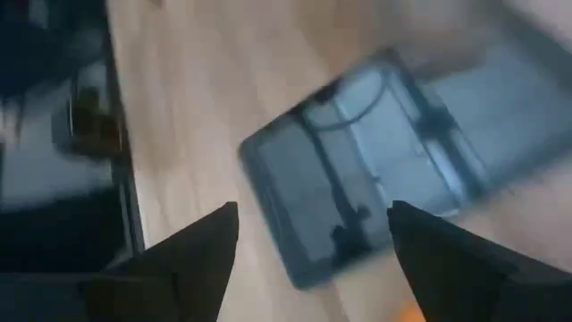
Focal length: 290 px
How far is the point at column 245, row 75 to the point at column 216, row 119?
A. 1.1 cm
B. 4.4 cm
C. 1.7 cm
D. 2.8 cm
B. 4.4 cm
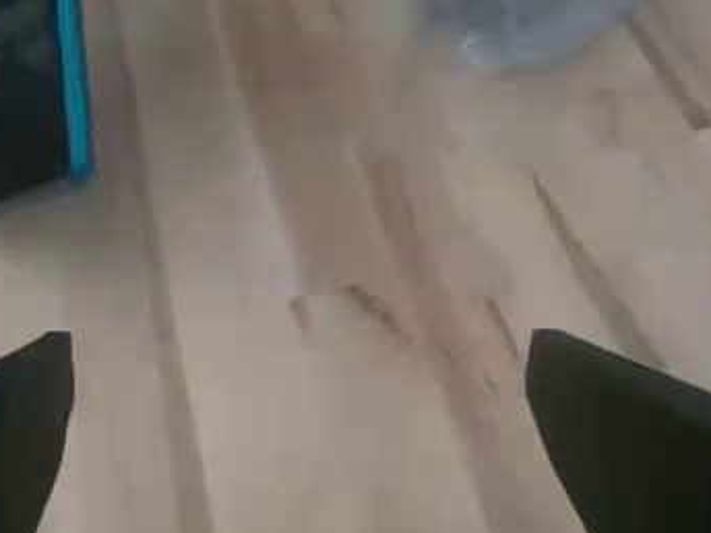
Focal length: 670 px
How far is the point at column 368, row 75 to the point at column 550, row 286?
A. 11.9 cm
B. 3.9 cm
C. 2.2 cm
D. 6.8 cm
A. 11.9 cm
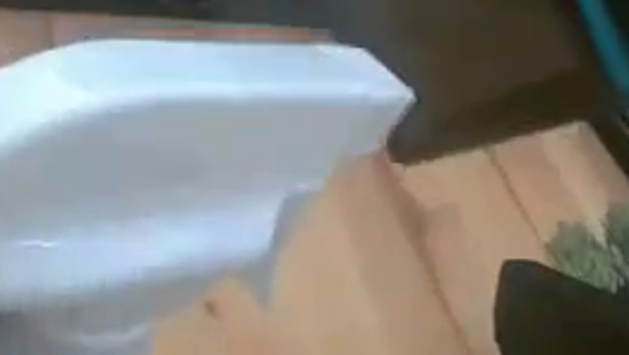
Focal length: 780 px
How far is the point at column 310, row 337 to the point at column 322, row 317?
1.6 cm.
